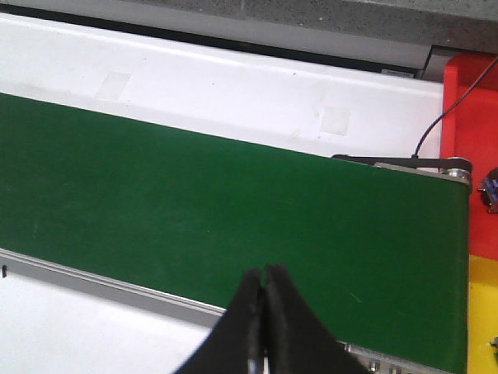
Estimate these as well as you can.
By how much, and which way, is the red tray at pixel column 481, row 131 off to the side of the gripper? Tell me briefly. Roughly 23.4 cm right.
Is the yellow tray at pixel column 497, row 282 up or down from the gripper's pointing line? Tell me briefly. You'd move down.
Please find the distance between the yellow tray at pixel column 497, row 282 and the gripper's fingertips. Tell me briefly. About 31.4 cm straight-line.
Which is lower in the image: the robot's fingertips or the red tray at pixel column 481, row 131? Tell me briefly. The robot's fingertips are lower in the image.
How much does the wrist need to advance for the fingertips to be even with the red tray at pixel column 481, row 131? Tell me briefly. 34.4 cm forward.
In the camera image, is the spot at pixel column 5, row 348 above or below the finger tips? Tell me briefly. The spot at pixel column 5, row 348 appears below the finger tips in the camera image.
